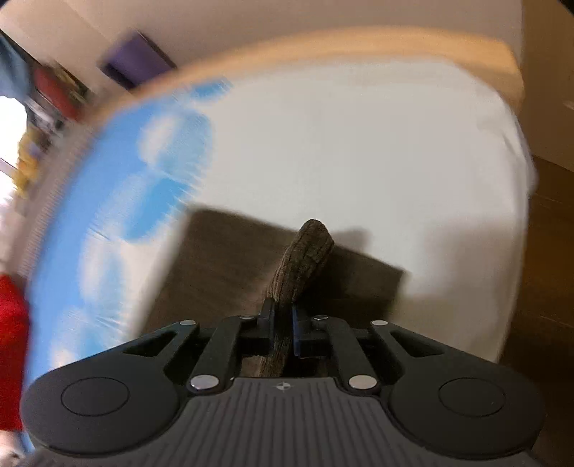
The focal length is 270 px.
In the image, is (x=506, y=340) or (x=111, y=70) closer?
(x=506, y=340)

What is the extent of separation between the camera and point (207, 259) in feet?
0.92

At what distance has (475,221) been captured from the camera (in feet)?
0.57

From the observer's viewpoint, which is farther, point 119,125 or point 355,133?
point 119,125

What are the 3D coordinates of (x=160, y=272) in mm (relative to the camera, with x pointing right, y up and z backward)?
(-162, -39, -323)

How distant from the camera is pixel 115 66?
79.4 centimetres

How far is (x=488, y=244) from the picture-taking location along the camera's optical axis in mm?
163

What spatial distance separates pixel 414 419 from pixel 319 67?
412mm

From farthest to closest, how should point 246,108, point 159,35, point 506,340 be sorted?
point 159,35 → point 246,108 → point 506,340

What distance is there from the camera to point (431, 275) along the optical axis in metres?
0.18

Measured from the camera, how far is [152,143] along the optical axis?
504 mm

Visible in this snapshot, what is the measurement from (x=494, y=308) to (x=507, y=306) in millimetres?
11

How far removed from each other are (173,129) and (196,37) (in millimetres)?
632

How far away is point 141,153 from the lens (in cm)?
51.7

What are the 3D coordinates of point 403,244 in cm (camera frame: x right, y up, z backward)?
(9.3, -0.2, -19.8)

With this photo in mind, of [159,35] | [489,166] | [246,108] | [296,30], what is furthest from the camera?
[159,35]

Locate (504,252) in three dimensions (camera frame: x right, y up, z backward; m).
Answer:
(0.167, -0.008, -0.154)

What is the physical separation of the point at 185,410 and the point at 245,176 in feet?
0.95

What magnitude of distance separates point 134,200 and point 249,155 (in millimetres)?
268

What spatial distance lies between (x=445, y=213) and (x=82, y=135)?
1466 mm

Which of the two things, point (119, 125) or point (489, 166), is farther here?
point (119, 125)

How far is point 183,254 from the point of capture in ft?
0.98

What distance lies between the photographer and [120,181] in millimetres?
521
